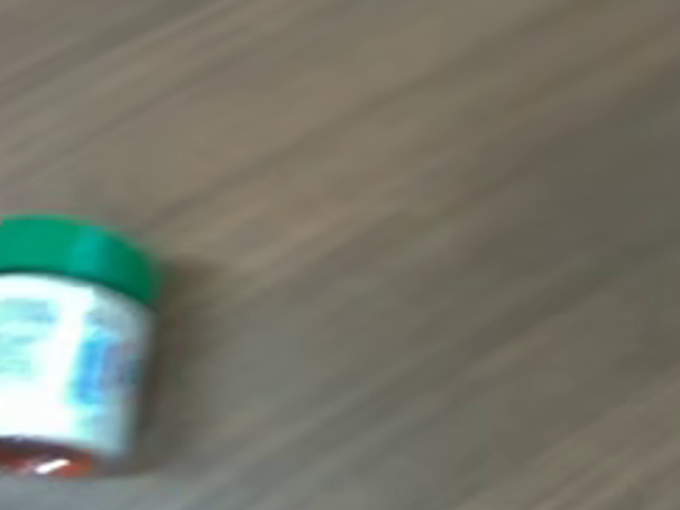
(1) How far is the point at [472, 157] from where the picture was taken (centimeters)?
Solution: Estimated at 41.8 cm.
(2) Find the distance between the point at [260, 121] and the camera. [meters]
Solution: Looks like 0.436 m.
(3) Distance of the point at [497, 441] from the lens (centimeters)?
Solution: The camera is 36.0 cm from the point at [497, 441].
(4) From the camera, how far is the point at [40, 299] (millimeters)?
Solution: Looks like 331 mm.
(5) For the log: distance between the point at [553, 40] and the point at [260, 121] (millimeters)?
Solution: About 149 mm.
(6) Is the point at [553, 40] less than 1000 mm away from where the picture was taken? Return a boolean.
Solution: true
